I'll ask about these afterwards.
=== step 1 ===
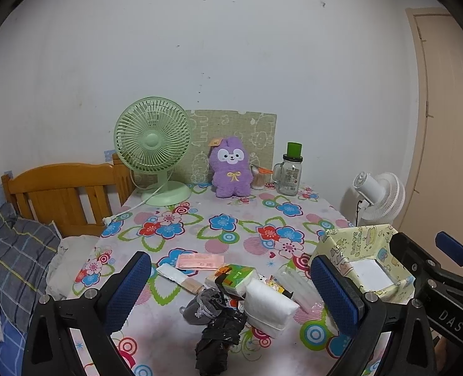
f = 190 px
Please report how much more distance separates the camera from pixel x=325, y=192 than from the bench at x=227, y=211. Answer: 32 cm
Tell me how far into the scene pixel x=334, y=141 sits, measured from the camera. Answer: 78 cm
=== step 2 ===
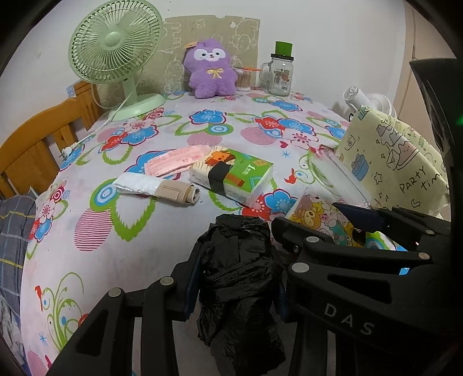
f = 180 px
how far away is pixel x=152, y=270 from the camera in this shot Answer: 13 cm
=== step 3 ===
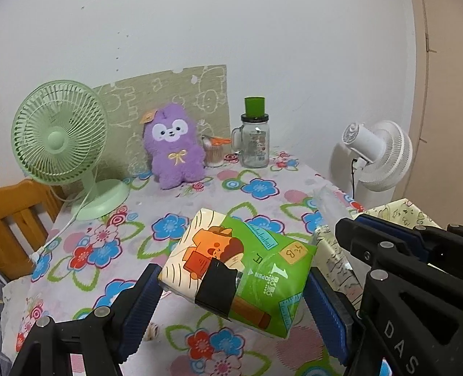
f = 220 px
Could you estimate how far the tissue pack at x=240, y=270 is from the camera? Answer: 10 cm
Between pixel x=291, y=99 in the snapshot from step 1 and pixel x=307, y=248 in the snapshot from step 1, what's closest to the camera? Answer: Pixel x=307, y=248 in the snapshot from step 1
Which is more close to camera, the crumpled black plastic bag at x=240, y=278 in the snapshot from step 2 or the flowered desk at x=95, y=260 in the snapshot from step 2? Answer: The crumpled black plastic bag
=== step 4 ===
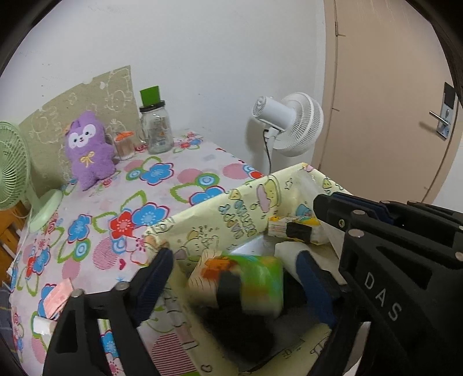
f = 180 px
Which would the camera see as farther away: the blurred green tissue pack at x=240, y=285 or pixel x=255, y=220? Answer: Pixel x=255, y=220
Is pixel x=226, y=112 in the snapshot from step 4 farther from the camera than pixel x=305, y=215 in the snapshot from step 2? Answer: Yep
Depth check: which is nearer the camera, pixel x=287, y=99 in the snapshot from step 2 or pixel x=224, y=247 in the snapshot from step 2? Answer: Pixel x=224, y=247 in the snapshot from step 2
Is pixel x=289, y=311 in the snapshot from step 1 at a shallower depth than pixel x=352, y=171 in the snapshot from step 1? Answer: Yep
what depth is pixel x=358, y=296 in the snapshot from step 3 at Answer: 16 cm
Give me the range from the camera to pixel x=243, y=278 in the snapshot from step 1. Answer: 27 cm
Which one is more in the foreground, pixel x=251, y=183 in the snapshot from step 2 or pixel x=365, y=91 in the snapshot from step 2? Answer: Pixel x=251, y=183 in the snapshot from step 2
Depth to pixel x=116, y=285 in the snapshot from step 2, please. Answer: 11 cm
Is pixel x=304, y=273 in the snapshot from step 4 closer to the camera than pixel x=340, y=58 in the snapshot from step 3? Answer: Yep
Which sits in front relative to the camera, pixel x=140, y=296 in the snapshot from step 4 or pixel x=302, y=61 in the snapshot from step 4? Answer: Pixel x=140, y=296 in the snapshot from step 4
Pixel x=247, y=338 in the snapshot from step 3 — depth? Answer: 22 cm
